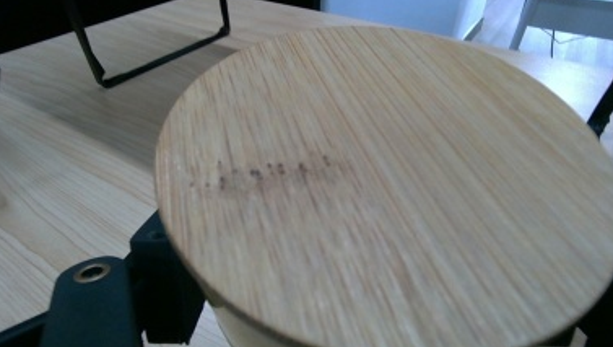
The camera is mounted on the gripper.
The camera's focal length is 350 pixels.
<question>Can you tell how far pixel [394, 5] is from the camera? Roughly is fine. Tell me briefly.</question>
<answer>Maybe 68 inches.</answer>
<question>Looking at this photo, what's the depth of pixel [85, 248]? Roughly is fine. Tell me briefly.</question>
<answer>Depth: 9 inches.</answer>
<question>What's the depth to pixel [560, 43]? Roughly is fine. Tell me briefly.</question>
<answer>Estimated at 88 inches.</answer>
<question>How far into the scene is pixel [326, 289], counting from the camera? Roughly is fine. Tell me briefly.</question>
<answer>2 inches.</answer>
